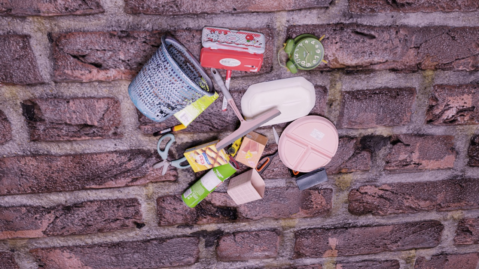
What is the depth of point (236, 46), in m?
1.05
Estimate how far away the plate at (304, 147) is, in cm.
124.9
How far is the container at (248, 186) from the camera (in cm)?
127.1
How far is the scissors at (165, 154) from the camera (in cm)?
123.7
